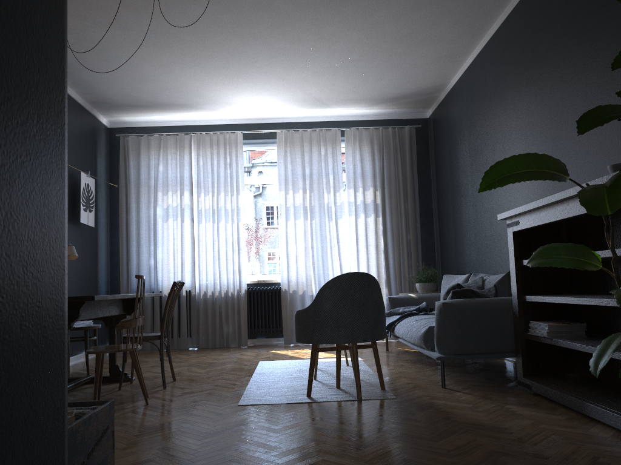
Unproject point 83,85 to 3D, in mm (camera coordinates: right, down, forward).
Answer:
(-2466, -1690, 5838)

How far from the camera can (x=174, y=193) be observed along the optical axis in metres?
6.94

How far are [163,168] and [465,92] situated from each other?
150 inches

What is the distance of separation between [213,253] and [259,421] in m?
4.11

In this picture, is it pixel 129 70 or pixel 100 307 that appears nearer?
pixel 100 307

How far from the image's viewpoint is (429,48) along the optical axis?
17.2 feet

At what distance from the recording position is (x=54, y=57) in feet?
4.81

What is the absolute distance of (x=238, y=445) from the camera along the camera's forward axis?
251 cm

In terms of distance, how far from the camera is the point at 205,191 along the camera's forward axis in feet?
22.7

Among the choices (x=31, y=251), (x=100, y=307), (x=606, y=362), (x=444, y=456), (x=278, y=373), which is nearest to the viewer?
(x=31, y=251)

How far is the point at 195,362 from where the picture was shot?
17.9 ft

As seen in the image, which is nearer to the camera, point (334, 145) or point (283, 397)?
point (283, 397)

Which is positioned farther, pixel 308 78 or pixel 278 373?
pixel 308 78

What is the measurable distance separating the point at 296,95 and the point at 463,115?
196 cm

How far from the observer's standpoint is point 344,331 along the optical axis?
3.42m

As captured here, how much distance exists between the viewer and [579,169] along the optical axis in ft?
11.5

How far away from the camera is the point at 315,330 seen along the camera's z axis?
348 cm

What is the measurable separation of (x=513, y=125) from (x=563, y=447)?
9.66 feet

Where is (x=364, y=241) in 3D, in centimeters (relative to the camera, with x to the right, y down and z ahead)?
(69, 1, 695)

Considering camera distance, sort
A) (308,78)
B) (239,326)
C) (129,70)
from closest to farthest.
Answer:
1. (129,70)
2. (308,78)
3. (239,326)

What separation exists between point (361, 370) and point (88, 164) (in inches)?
163

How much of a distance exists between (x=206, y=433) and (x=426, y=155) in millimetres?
5404

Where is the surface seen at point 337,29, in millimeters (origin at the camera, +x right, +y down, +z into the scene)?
(240, -1885, 4781)
